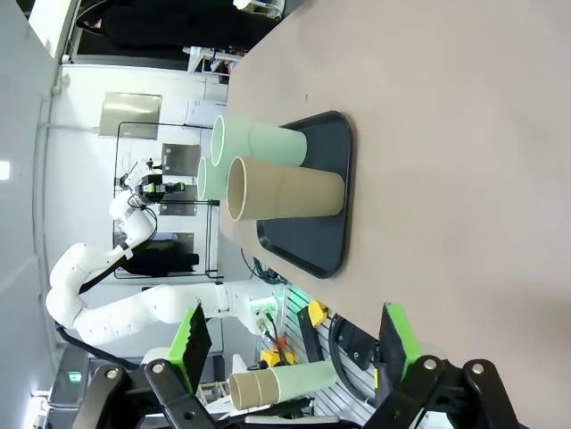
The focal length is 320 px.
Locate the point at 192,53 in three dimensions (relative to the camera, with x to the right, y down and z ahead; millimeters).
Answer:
(-1057, -1833, 3063)

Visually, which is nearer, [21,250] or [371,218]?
[371,218]

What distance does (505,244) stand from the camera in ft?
0.82

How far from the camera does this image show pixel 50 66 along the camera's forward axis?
285.3 cm

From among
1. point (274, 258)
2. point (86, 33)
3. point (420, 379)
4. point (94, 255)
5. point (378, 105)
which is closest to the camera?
point (420, 379)

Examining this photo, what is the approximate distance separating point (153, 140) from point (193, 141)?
0.53 m

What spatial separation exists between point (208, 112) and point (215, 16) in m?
2.25

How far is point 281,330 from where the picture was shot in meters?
0.97

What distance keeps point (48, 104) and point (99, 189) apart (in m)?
1.34

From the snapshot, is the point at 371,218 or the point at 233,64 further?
the point at 233,64

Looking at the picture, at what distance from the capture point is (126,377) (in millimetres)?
88

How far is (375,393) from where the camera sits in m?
0.60

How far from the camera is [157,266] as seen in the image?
4.05 metres

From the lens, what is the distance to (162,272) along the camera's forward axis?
4077mm

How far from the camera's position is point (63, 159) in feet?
10.98

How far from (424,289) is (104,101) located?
4.39 m

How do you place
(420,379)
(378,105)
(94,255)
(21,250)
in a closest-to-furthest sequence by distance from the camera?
(420,379)
(378,105)
(94,255)
(21,250)

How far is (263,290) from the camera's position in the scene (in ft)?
3.26

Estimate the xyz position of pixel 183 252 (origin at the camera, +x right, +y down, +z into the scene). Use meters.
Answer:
(-1.437, 0.396, 4.194)

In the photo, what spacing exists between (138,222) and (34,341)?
3334 mm

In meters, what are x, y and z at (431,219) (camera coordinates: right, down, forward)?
(0.154, -0.004, 0.331)

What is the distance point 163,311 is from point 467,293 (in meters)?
0.77

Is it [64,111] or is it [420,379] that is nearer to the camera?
[420,379]
